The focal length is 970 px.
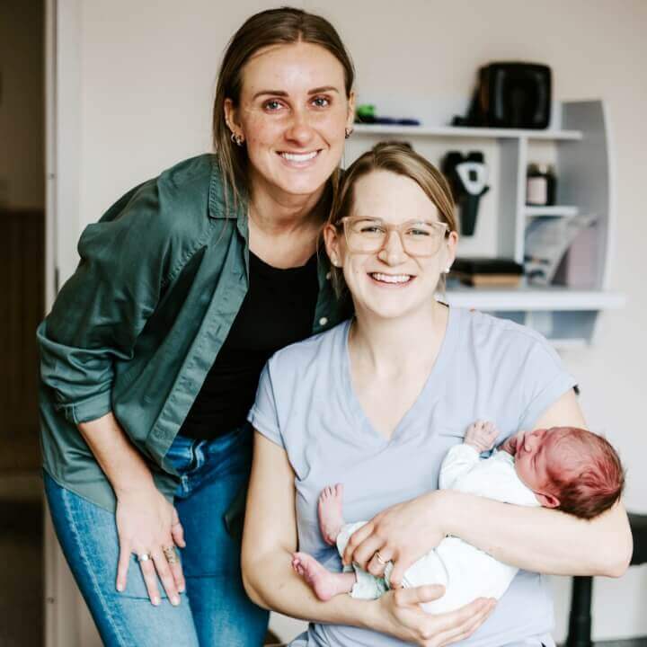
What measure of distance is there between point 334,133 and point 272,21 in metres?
0.22

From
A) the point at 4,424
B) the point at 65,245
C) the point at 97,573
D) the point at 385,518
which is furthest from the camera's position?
the point at 4,424

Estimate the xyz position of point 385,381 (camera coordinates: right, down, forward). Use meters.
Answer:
(0.11, 0.10, 1.72)

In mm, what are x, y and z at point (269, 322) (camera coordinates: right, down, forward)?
(-104, -3, 1848)

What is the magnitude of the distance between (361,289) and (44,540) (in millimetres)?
1682

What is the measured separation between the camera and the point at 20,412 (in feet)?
12.1

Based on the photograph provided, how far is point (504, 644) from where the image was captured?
1.56 m

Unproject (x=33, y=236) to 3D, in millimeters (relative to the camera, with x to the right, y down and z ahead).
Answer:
(-1002, -300, 3350)

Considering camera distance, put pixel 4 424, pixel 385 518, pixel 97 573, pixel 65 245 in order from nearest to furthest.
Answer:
1. pixel 385 518
2. pixel 97 573
3. pixel 65 245
4. pixel 4 424

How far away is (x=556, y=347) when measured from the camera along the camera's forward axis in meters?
3.12

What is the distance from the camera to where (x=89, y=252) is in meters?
1.71

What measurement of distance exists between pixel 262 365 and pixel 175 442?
0.76 ft

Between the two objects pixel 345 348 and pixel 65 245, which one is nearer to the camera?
pixel 345 348

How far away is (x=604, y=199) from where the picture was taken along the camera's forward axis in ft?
10.0

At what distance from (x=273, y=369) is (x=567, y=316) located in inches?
67.0

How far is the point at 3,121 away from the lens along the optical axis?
3.29m

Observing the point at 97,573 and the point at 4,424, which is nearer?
the point at 97,573

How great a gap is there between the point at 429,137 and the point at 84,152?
3.52ft

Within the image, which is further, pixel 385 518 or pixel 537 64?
pixel 537 64

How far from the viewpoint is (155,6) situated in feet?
9.13

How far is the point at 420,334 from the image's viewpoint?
5.64ft

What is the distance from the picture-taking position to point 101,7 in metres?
2.74

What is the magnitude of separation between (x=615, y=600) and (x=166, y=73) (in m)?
2.33
